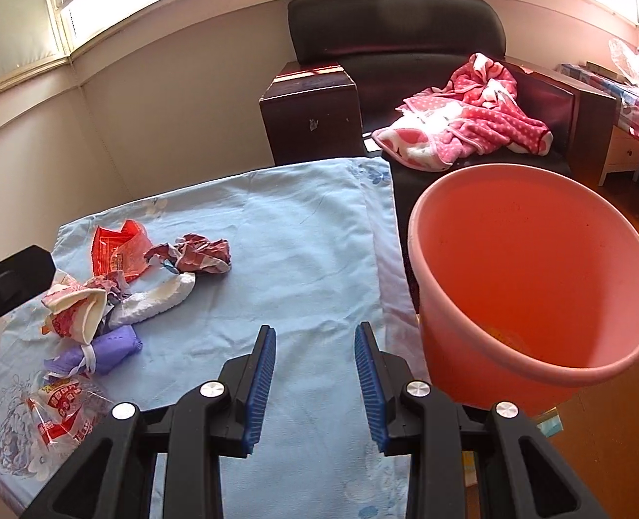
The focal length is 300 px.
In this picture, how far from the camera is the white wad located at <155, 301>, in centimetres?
around 24.4 centimetres
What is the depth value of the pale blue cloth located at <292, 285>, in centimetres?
around 24.8 centimetres
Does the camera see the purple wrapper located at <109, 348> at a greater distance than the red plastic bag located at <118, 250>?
no
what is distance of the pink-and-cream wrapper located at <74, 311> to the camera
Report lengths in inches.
around 7.7 inches
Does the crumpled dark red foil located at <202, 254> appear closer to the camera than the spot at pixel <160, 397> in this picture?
no
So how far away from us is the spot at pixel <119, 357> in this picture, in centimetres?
around 20.2 centimetres
